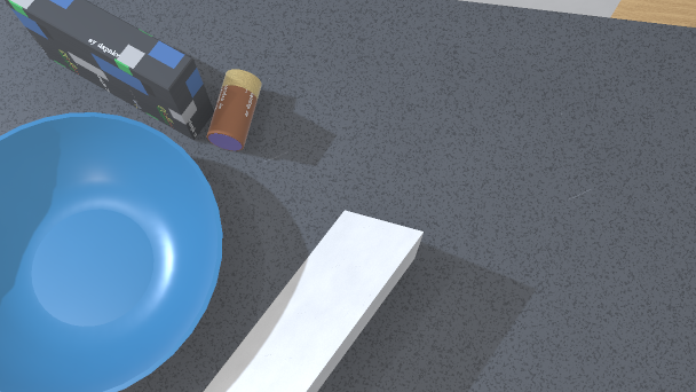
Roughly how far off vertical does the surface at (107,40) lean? 90°
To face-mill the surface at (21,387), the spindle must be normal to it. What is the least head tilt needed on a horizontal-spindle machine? 34°
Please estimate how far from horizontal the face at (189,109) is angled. 90°
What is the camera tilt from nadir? 21°
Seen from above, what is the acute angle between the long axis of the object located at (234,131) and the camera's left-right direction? 78°
